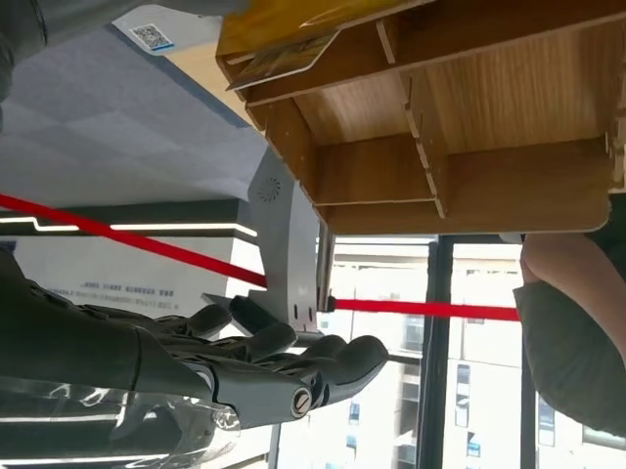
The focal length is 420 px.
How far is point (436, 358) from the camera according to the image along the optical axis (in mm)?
3321

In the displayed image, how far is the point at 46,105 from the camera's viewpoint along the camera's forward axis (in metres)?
2.078

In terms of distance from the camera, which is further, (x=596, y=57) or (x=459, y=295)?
(x=459, y=295)

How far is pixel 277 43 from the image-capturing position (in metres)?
0.239

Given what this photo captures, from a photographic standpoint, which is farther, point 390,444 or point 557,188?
point 390,444

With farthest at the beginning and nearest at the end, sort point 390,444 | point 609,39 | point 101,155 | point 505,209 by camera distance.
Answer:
point 390,444
point 101,155
point 505,209
point 609,39

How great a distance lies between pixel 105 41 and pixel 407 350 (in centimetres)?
304.6

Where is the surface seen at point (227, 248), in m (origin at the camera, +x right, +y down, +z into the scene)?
(-0.675, 0.111, 3.262)

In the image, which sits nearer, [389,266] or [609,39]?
[609,39]

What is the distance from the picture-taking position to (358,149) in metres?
0.340

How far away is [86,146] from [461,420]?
327.8 centimetres

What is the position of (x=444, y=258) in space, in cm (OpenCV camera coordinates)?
(107.0, 19.8, 356.8)

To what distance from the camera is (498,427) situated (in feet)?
10.370

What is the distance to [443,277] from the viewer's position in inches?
138.95

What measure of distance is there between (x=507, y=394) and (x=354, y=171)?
3.404 m

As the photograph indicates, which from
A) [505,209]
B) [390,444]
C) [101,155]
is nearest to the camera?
[505,209]

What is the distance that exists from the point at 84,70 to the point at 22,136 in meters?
1.080

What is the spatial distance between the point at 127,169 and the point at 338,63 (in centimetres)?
295.7

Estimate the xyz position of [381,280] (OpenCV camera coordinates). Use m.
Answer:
(0.593, 0.408, 3.757)

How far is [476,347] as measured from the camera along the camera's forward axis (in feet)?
10.927

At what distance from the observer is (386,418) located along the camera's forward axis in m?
3.474

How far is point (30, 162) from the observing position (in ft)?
9.408

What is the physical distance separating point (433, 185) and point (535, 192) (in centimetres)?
6.7
